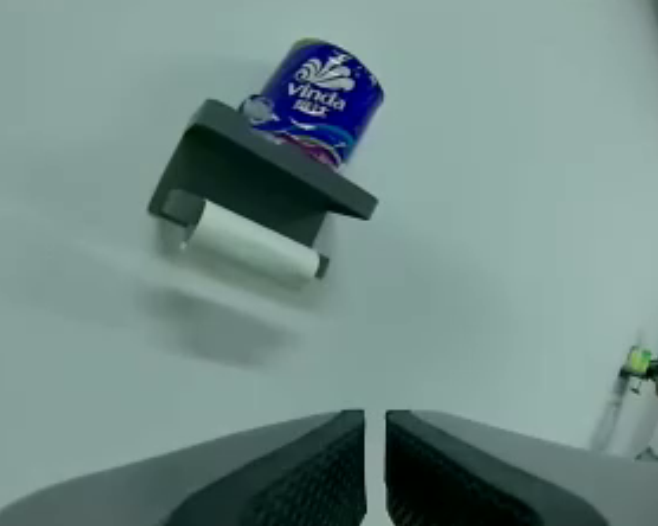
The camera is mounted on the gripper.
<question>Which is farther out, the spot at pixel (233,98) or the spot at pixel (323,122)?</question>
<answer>spot at pixel (233,98)</answer>
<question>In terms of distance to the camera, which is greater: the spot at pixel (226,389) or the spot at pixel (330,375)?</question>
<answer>spot at pixel (330,375)</answer>
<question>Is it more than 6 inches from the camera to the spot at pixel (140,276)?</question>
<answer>Yes.</answer>
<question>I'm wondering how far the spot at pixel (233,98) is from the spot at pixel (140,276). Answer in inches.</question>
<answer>7.5</answer>
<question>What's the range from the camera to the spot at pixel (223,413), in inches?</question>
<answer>15.4</answer>
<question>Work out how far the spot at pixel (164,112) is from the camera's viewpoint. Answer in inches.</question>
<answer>11.8</answer>
